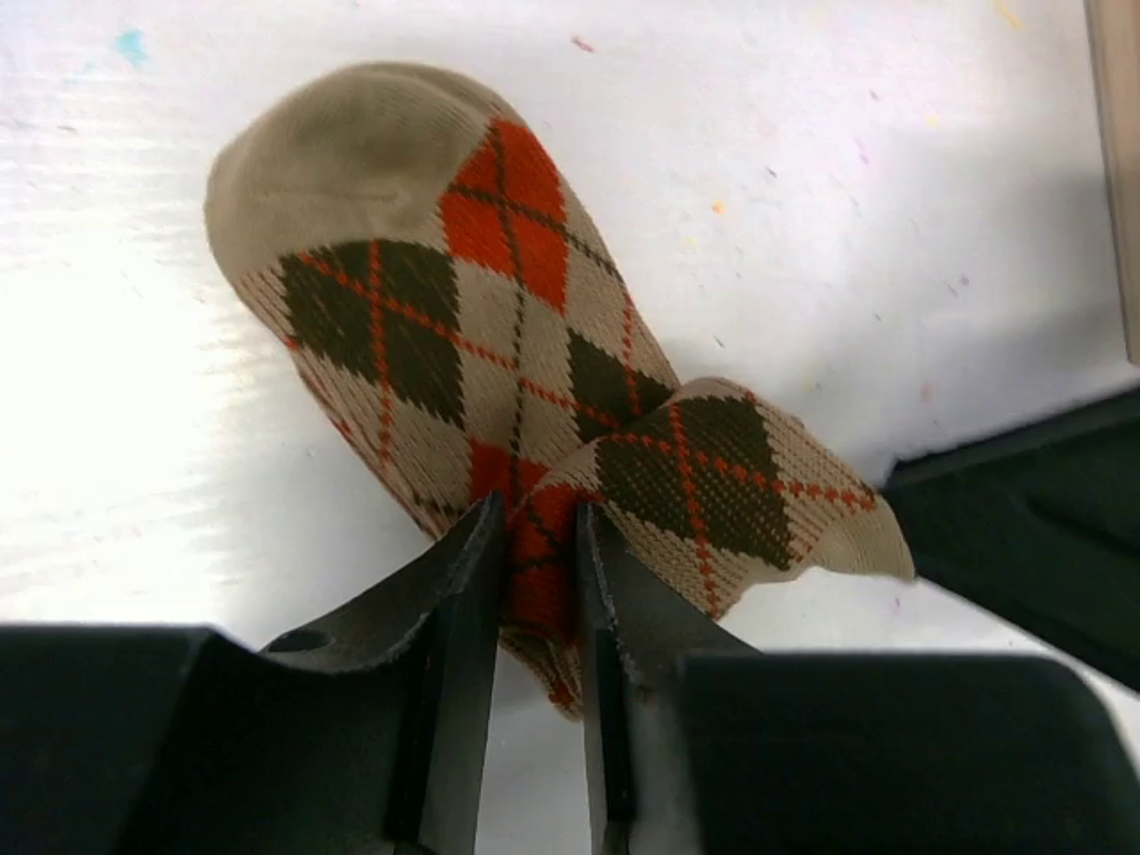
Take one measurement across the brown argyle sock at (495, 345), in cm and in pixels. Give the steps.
Real size ≈ 13.8 cm
Endpoints: (283, 102), (725, 610)
Size in pixels = sqrt((725 - 283)^2 + (610 - 102)^2) = 673 px
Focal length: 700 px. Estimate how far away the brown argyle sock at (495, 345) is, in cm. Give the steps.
Depth = focal length * real size / size in pixels = 700 * 13.8 / 673 = 14.4 cm
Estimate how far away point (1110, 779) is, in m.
0.030
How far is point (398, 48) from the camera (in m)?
0.165
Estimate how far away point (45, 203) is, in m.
0.139
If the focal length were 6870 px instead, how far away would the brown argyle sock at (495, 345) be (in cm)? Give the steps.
Depth = focal length * real size / size in pixels = 6870 * 13.8 / 673 = 140.9 cm
